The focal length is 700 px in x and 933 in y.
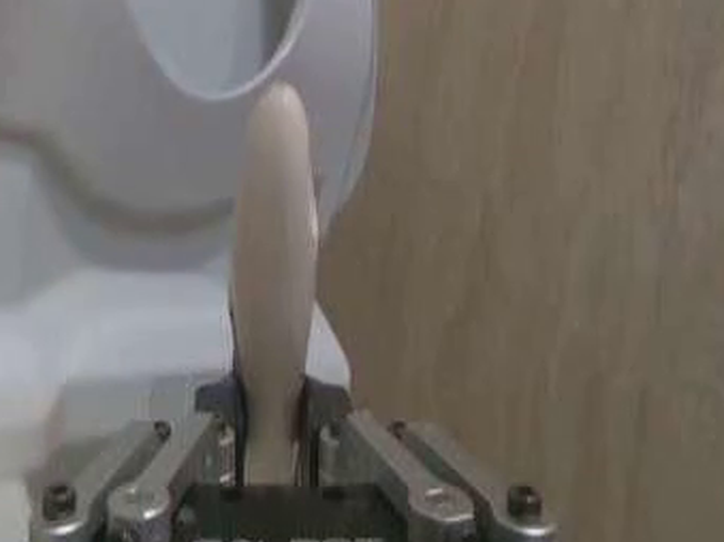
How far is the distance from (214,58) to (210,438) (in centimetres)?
46.0

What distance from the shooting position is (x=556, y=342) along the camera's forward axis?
84.4 cm

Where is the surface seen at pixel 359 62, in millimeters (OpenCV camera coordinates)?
(-5, -138, 616)

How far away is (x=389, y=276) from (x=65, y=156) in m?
0.593

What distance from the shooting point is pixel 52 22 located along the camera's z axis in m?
0.394

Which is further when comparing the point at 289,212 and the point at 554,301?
the point at 554,301

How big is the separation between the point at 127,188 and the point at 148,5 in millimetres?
130

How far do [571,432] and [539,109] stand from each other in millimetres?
277

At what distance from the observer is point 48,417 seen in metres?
0.401

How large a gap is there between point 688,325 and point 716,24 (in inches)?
9.08

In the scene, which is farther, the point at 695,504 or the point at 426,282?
the point at 426,282

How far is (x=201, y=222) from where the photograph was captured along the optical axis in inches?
21.42

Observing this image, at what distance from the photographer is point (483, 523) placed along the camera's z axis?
13.8 centimetres

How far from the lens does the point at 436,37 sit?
36.95 inches

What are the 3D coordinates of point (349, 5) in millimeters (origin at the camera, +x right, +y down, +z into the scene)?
(-13, -174, 602)

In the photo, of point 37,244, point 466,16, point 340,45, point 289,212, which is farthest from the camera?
point 466,16

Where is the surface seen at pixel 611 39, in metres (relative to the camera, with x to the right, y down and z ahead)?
(0.271, -0.195, 0.816)

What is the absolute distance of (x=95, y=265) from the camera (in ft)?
1.581

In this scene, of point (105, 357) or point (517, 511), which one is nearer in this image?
point (517, 511)

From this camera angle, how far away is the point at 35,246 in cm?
42.9

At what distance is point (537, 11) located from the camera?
2.835ft

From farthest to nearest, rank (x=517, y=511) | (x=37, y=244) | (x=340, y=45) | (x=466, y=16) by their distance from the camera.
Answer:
(x=466, y=16) → (x=340, y=45) → (x=37, y=244) → (x=517, y=511)

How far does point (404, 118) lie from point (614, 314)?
12.67 inches
